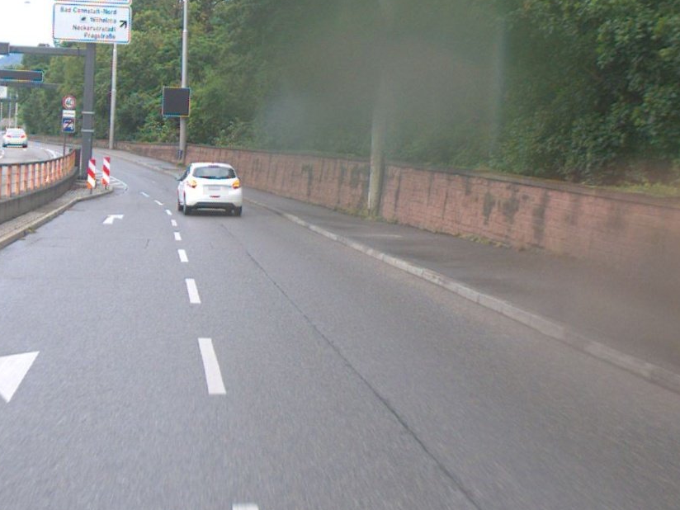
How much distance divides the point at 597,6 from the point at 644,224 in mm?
3331

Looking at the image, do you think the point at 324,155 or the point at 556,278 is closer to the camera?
the point at 556,278

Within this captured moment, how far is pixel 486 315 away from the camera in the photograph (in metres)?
14.3

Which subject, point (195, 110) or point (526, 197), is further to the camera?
point (195, 110)

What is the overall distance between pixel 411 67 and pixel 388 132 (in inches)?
344

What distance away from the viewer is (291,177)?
49.2 m

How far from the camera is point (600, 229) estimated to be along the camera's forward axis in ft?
66.5

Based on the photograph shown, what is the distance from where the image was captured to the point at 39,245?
23.6 metres

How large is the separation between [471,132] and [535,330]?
2187cm

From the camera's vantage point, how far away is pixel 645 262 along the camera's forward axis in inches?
724

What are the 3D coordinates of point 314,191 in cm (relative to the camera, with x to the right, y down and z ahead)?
(-89, -204, 4512)

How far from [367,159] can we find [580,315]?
82.6 ft

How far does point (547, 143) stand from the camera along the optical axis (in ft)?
84.0

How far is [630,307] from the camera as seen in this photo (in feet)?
45.8

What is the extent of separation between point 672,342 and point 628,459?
14.0 feet

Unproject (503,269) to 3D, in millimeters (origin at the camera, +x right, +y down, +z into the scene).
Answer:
(2272, 184, 18804)

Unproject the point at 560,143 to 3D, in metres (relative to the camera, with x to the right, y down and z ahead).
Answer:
(4.11, -2.00, 25.08)

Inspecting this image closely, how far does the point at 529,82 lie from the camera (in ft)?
84.1

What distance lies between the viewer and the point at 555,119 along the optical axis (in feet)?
82.3

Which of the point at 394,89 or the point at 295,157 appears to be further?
the point at 295,157

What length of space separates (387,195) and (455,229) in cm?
715

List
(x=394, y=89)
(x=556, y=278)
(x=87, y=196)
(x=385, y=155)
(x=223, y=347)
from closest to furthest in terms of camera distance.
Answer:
(x=223, y=347) < (x=556, y=278) < (x=385, y=155) < (x=394, y=89) < (x=87, y=196)

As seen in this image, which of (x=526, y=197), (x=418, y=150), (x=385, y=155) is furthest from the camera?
(x=385, y=155)
